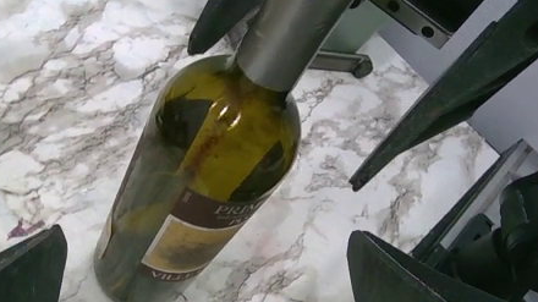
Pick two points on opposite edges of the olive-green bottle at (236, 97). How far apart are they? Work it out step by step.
Physical size ≈ 5.9 cm
Opposite edges: (192, 64), (298, 144)
Apparent size = sqrt((298 - 192)^2 + (144 - 64)^2) = 133 px
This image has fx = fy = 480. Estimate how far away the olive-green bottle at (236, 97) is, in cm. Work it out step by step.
Distance from the camera = focal length * physical size / apparent size = 480 * 5.9 / 133 = 21.3 cm
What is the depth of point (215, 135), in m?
0.202
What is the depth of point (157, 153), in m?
0.223
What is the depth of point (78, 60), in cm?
46.4
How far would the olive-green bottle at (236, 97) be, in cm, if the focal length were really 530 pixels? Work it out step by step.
Distance from the camera = focal length * physical size / apparent size = 530 * 5.9 / 133 = 23.5 cm
